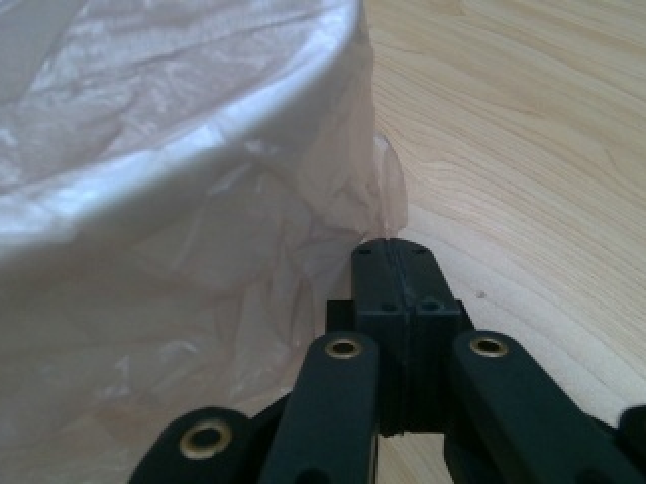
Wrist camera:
Is the separation between point (402, 69) and the camera under 130 millimeters? (yes/no) No
Where along the depth axis is point (606, 390), counting from the camera, in mm? 166 millimeters
Determine whether point (489, 89) or point (352, 396) is closer to the camera. Point (352, 396)
I'm wondering how far point (402, 69) is from point (521, 152). Use mm. 120 millimeters
Under 500 millimeters from the camera, point (521, 152)? (yes/no) Yes
Find out if point (412, 152) is farther than 200 millimeters from the camera
(yes/no) Yes
the depth at point (455, 228), in mm? 228 millimeters
how far away is point (455, 228) from point (489, 89)
Use mm. 124 millimeters
